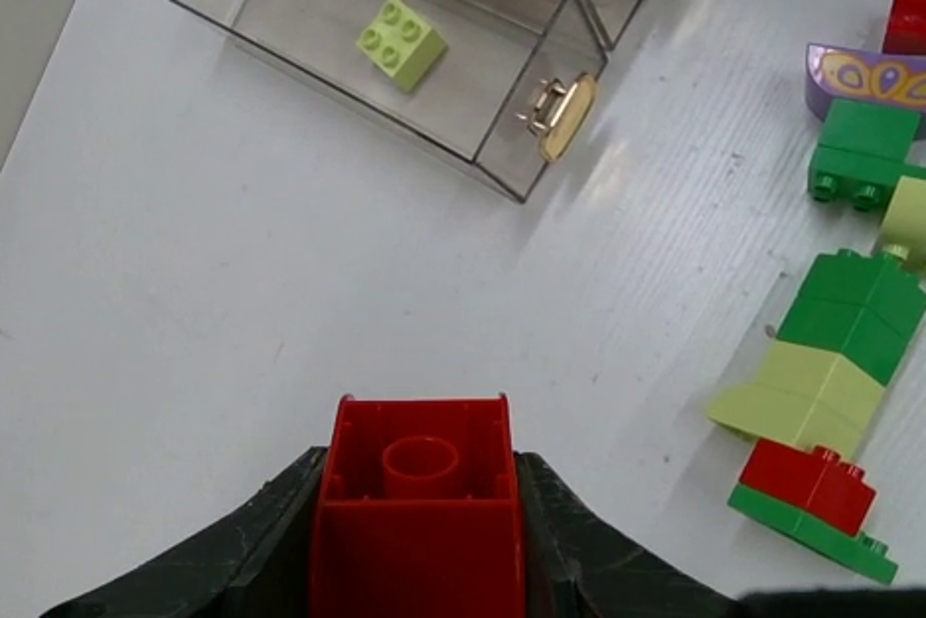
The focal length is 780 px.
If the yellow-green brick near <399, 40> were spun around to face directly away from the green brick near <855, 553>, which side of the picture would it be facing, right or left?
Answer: Left
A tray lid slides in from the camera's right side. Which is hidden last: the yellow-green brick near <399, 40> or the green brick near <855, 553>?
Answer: The yellow-green brick
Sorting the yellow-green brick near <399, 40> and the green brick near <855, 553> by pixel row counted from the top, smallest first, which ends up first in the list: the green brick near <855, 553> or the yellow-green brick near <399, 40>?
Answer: The yellow-green brick
